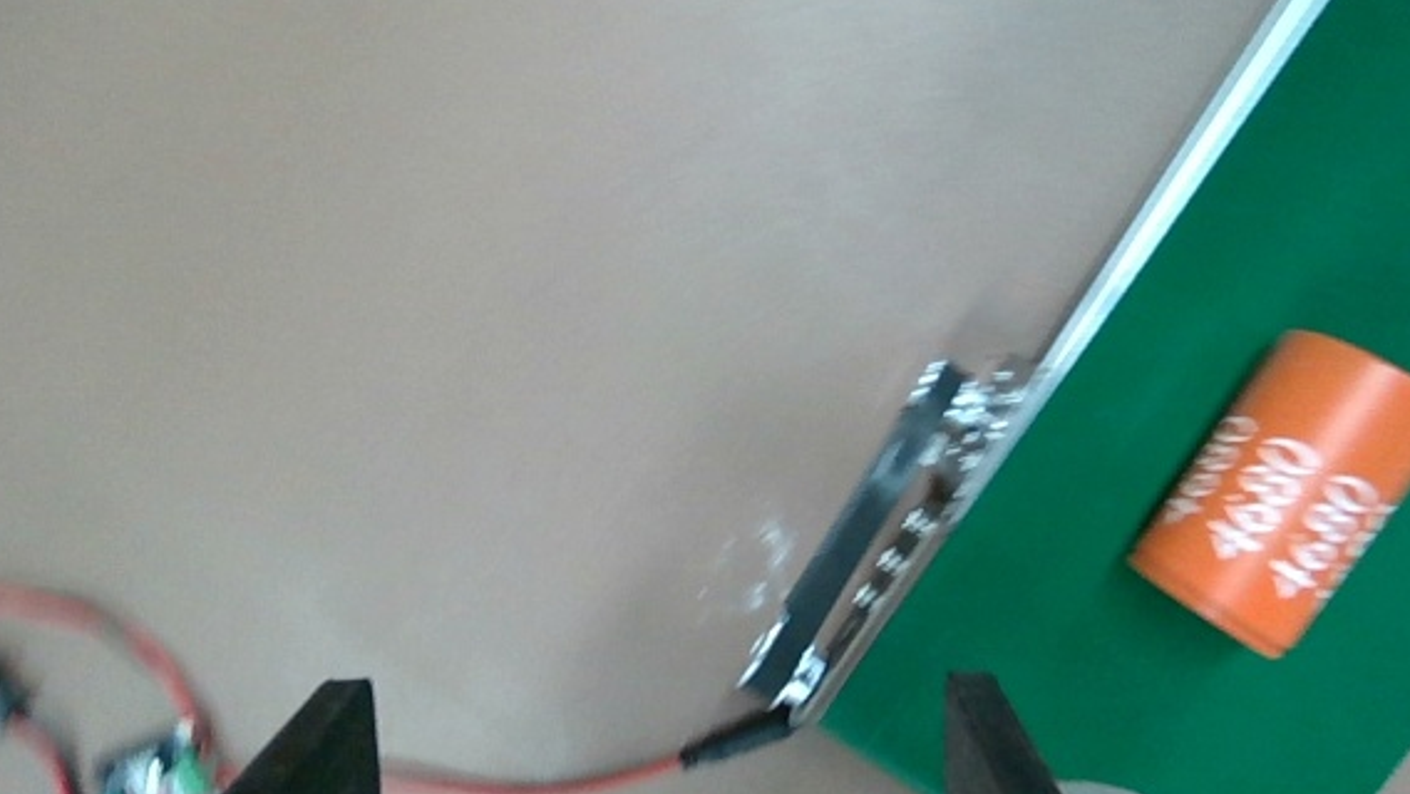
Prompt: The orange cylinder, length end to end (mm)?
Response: 85mm.

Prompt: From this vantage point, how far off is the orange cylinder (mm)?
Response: 262mm.

